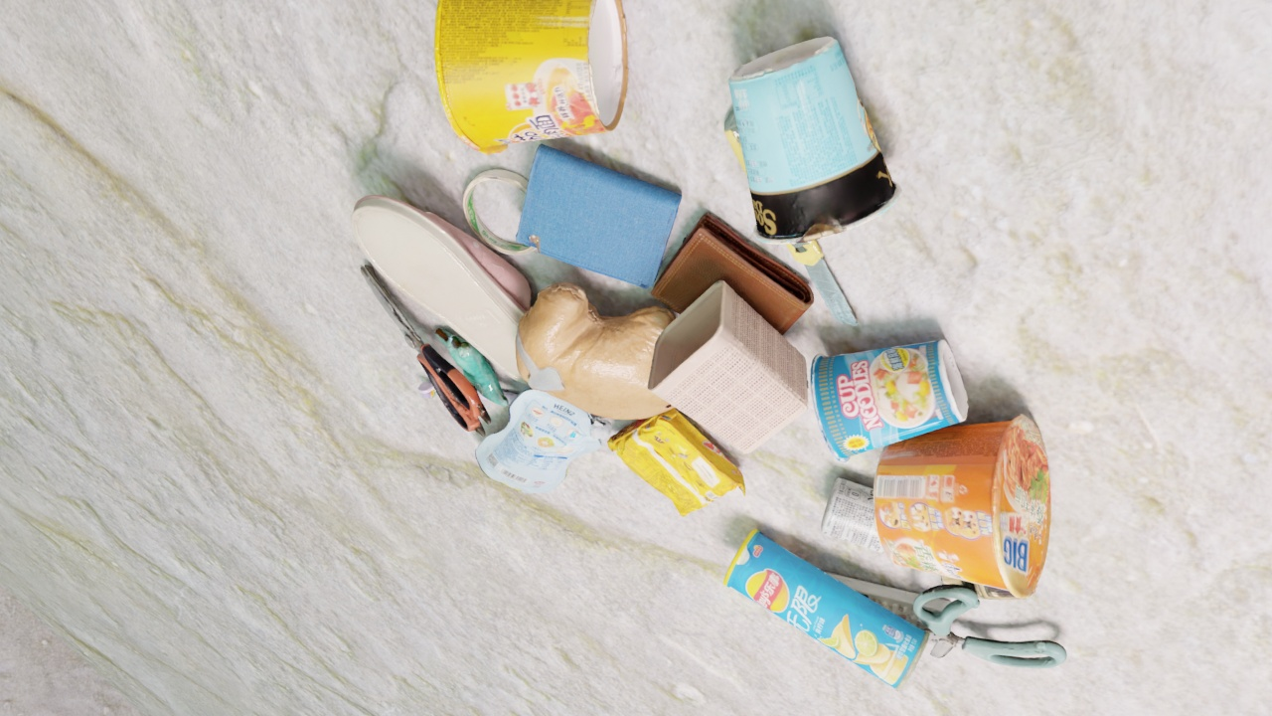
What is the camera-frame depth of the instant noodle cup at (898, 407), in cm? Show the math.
Edge pixels: (816, 413), (957, 367)
Actual span across the view ≈ 12.7 cm
Apparent span = √((957 − 816)² + (413 − 367)²) = 148 px
Focal length ≈ 910 px
Depth = focal length × actual span / apparent span = 910 × 12.7 / 148 = 78.1 cm
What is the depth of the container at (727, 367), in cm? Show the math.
Edge pixels: (672, 320), (785, 427)
Actual span across the view ≈ 13.3 cm
Apparent span = √((785 − 672)² + (427 − 320)²) = 156 px
Depth = focal length × actual span / apparent span = 910 × 13.3 / 156 = 77.6 cm
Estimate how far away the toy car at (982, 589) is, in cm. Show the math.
Edge pixels: (940, 579), (1017, 597)
Actual span across the view ≈ 7.9 cm
Apparent span = √((1017 − 940)² + (597 − 579)²) = 79 px
Depth = focal length × actual span / apparent span = 910 × 7.9 / 79 = 91.0 cm
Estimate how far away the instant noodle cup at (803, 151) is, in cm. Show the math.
Edge pixels: (771, 52), (835, 231)
Actual span across the view ≈ 13.6 cm
Apparent span = √((835 − 771)² + (231 − 52)²) = 190 px
Depth = focal length × actual span / apparent span = 910 × 13.6 / 190 = 65.1 cm
